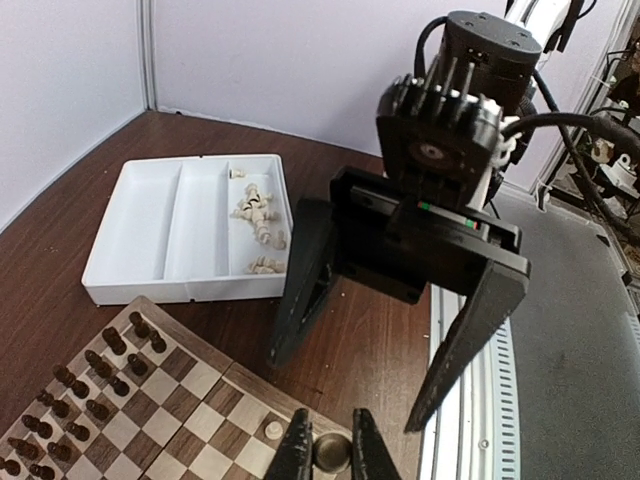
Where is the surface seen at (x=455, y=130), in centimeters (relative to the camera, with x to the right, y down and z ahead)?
(3.5, -3.4, 8.7)

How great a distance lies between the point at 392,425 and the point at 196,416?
200 mm

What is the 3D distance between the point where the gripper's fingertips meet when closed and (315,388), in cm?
26.5

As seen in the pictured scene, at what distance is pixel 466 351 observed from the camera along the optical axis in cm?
12.7

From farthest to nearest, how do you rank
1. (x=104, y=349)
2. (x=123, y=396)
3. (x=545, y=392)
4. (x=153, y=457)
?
(x=545, y=392) → (x=104, y=349) → (x=123, y=396) → (x=153, y=457)

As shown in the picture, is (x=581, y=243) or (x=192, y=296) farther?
(x=581, y=243)

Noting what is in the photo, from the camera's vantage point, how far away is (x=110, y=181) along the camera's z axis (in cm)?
51.5

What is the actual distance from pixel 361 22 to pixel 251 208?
17.19 inches

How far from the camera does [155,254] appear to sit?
1.379 feet

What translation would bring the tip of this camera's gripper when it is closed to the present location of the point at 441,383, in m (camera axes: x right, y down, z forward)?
(0.045, 0.002, 0.032)

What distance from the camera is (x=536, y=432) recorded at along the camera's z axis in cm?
32.1

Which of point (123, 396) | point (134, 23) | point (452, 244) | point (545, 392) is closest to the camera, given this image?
point (452, 244)

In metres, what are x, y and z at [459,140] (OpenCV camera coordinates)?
(0.037, -0.031, 0.089)

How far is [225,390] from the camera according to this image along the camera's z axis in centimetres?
29.6

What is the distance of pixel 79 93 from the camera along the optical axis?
51.3 cm

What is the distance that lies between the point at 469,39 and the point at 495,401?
384mm

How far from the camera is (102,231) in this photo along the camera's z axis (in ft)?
1.260

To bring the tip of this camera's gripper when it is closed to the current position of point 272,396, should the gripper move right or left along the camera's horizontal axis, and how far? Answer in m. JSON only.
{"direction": "left", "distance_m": 0.056}

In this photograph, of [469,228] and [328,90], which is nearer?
[469,228]

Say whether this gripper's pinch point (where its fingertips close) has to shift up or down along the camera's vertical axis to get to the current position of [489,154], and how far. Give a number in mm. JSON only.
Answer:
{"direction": "up", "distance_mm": 81}

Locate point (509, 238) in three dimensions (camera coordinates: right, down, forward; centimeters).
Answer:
(8.8, -0.5, 14.9)

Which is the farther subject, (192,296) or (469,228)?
(192,296)

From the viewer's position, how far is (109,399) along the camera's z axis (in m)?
0.260

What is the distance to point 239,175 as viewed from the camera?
0.563 meters

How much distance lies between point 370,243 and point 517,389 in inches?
13.26

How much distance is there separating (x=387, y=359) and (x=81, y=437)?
0.339 metres

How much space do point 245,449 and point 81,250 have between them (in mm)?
367
